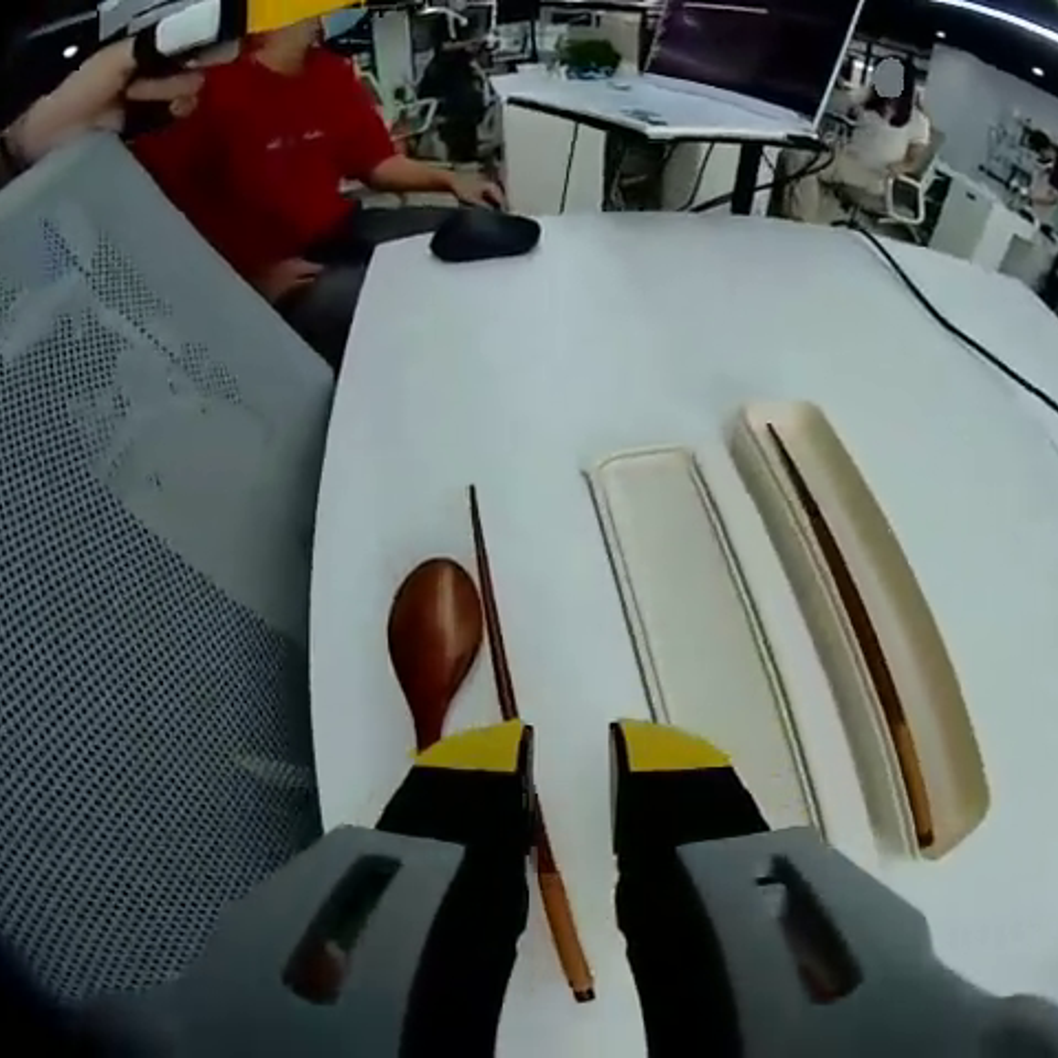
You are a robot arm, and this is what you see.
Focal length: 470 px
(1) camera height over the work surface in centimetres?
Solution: The camera is at 18.5 centimeters.
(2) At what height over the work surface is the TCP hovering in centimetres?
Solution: The tips are 4.8 centimeters up.
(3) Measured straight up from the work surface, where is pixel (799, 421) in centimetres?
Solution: Its height is 1.7 centimeters.
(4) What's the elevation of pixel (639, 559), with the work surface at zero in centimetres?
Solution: It's 0.0 centimeters up.
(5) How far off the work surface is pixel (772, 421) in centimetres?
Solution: Its height is 1.6 centimeters.
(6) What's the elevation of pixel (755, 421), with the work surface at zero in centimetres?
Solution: It's 1.6 centimeters up.
